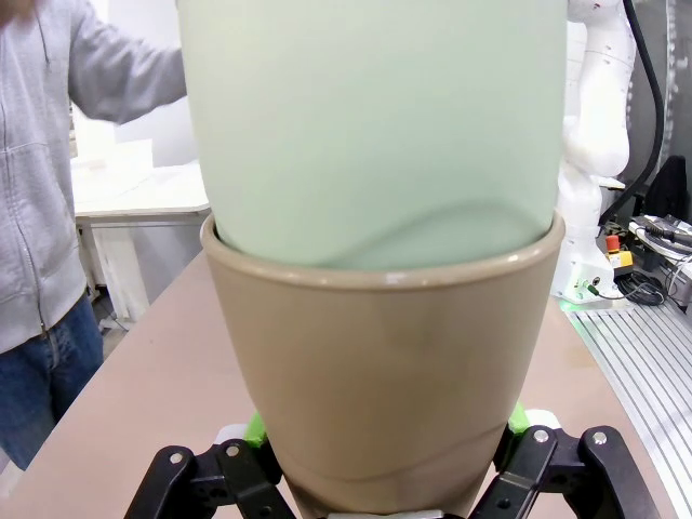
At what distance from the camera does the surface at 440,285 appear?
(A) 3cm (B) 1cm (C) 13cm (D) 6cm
D
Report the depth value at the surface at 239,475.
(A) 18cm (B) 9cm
B
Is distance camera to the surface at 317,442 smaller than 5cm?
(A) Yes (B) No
B
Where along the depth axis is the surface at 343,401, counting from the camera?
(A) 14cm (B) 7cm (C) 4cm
B
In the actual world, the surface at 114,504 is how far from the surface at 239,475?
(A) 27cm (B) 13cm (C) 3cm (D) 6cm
A
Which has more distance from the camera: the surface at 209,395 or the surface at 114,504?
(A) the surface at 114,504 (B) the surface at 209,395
B
